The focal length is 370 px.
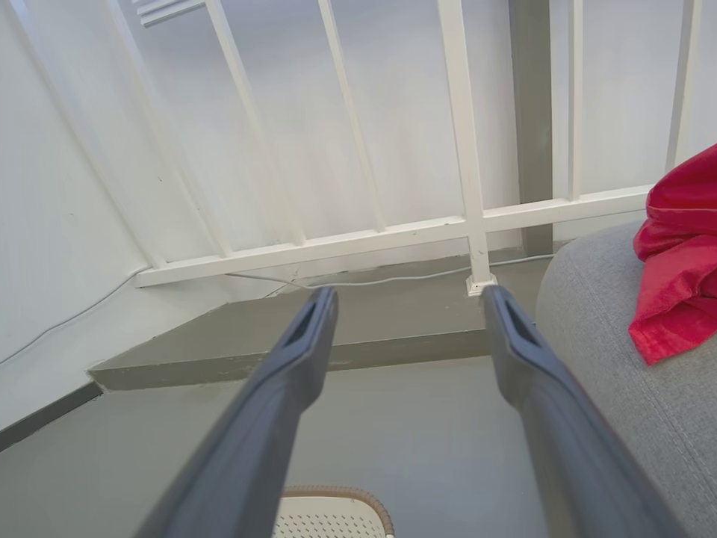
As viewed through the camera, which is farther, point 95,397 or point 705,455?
point 95,397

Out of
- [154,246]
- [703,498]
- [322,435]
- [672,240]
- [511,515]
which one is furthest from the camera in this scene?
[154,246]

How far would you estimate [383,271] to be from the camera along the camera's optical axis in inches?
41.90

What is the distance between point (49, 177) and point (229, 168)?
40.3 cm

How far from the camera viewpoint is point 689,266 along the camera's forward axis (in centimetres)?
25.4

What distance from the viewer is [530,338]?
0.089m

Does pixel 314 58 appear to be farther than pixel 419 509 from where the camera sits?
Yes

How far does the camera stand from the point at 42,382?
3.171 feet

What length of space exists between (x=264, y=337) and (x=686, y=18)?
1.070 m

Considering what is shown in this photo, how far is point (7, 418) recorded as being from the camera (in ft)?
3.110

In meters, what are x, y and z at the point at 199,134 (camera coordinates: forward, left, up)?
(1.048, 0.438, 0.372)

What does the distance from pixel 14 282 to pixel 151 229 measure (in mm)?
306

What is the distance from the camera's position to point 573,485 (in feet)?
0.191

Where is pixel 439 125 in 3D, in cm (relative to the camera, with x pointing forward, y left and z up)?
(92.6, -21.0, 37.3)

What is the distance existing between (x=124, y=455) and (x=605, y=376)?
0.933m

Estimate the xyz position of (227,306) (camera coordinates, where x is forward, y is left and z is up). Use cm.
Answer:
(113.7, 39.1, -11.4)

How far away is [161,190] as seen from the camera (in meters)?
0.980

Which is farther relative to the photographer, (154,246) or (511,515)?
(154,246)

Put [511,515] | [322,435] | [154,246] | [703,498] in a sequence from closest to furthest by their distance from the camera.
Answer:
[703,498] → [511,515] → [322,435] → [154,246]

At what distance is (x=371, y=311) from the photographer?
90.3cm

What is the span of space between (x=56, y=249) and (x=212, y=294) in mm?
379

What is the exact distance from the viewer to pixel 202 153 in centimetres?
107.2

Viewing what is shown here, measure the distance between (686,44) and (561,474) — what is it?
0.849 meters
